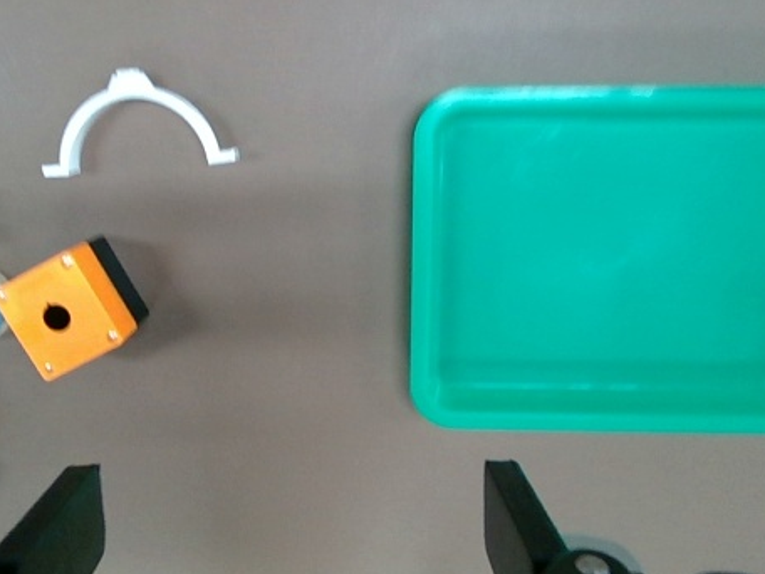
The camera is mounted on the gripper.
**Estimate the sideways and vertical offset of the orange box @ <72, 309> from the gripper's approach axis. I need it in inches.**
7.0 in left / 1.1 in down

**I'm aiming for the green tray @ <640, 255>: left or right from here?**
Right

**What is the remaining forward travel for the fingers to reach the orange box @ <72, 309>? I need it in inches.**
12.2 in

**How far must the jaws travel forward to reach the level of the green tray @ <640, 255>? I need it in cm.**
34.2 cm

